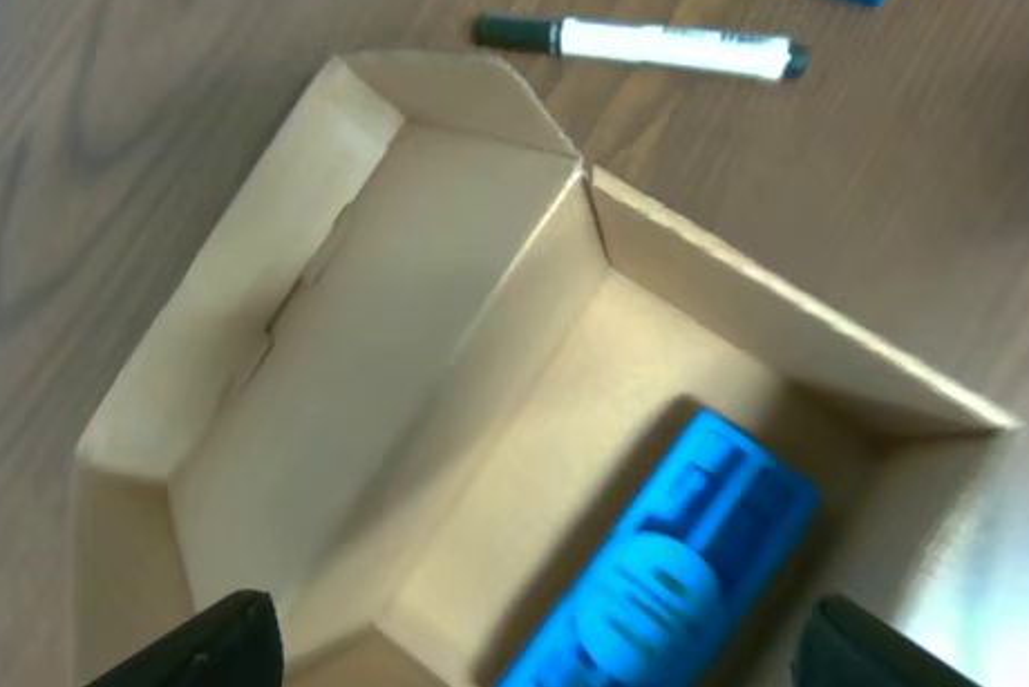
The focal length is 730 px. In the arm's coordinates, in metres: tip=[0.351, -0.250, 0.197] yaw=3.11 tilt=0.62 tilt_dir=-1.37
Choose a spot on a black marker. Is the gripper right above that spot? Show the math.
Black marker: at (757, 57)
Where the gripper would land: (607, 535)
Offset right in the image ~ 0.061 m
Offset up in the image ~ 0.188 m
Image right, in the arm's axes = (cos(yaw), sin(yaw)) = (cos(3.11), sin(3.11)) = (-1.000, 0.032)
Image up, in the arm's axes = (-sin(yaw), cos(yaw)) = (-0.032, -1.000)
Move = offset right * image right + offset up * image up = 0.061 * (-1.000, 0.032) + 0.188 * (-0.032, -1.000) = (-0.067, -0.186) m
New position = tip + move = (0.351, -0.250) + (-0.067, -0.186) = (0.284, -0.436) m
Distance to move = sqrt((-0.067)**2 + (-0.186)**2) = 0.198 m
Lined up (within 0.02 m)? 0.198 >= 0.02, so no
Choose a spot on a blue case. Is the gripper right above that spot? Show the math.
Blue case: at (598, 683)
Where the gripper would land: (607, 535)
Offset right in the image ~ -0.003 m
Offset up in the image ~ -0.053 m
Image right, in the arm's axes = (cos(yaw), sin(yaw)) = (cos(3.11), sin(3.11)) = (-1.000, 0.032)
Image up, in the arm's axes = (-sin(yaw), cos(yaw)) = (-0.032, -1.000)
Move = offset right * image right + offset up * image up = -0.003 * (-1.000, 0.032) + (-0.053) * (-0.032, -1.000) = (0.005, 0.053) m
New position = tip + move = (0.351, -0.250) + (0.005, 0.053) = (0.356, -0.197) m
Distance to move = sqrt(0.005**2 + 0.053**2) = 0.053 m
Lined up (within 0.02 m)? 0.053 >= 0.02, so no
